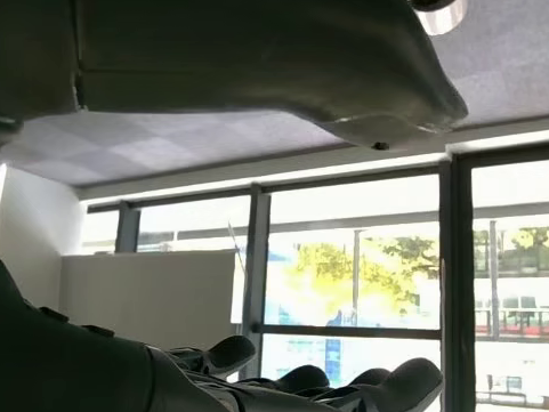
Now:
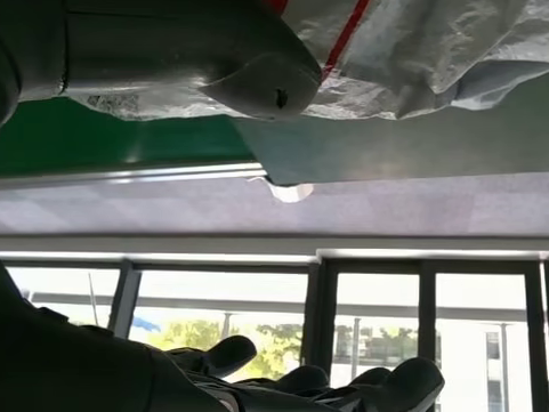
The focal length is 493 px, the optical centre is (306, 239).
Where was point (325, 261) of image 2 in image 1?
[456, 158]
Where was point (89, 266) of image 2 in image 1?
[223, 195]
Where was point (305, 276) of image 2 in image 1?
[436, 178]
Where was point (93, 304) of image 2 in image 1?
[232, 235]
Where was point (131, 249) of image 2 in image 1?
[258, 172]
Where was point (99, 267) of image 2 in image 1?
[232, 195]
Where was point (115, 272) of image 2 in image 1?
[247, 198]
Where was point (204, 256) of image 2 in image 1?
[329, 169]
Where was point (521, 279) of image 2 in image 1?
out of view
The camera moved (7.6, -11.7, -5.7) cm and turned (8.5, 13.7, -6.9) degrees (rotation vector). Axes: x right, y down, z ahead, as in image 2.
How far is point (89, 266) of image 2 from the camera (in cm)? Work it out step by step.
In image 1: (223, 195)
Lens distortion: small
Corrected for the turn = (223, 195) rotated by (-8.5, -13.7, 6.9) degrees = (97, 250)
Shift in y = 250 - 266 = -16 px
Pixels from centre = 250 - 239 = 11 px
Depth = (focal length * move down - pixels from centre * move ahead) / shift = (493 * (-11.7) - 11 * (-5.7)) / (-16) = (-5768.1 - (-62.7)) / (-16) = -5705.4 / (-16) = 356.6 cm
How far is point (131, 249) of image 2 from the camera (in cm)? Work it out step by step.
In image 1: (258, 172)
Lens distortion: small
Corrected for the turn = (258, 172) rotated by (-8.5, -13.7, 6.9) degrees = (139, 231)
Shift in y = 231 - 249 = -18 px
Pixels from centre = 231 - 239 = -8 px
Depth = (focal length * move down - pixels from centre * move ahead) / shift = (493 * (-11.7) - (-8) * (-5.7)) / (-18) = (-5768.1 - 45.6) / (-18) = -5813.7 / (-18) = 323.0 cm
